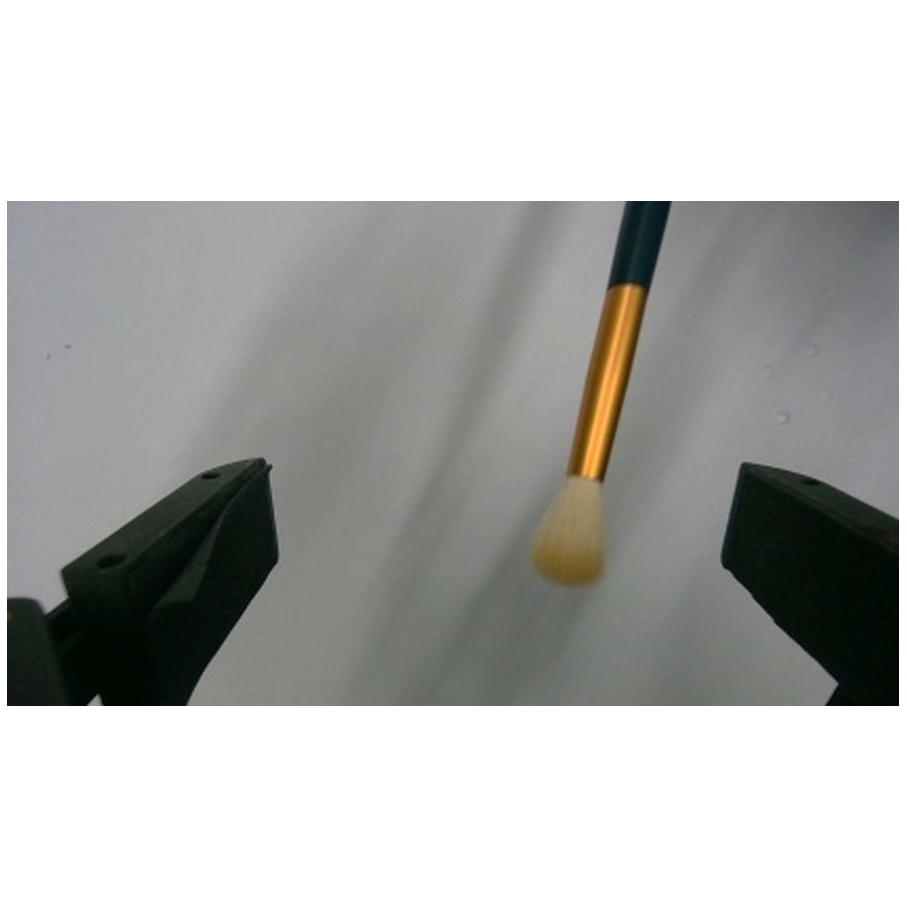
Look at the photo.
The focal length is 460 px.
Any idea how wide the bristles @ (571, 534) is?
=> roughly 2 centimeters
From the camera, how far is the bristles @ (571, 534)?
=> roughly 15 centimeters
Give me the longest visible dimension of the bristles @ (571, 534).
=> roughly 4 centimeters
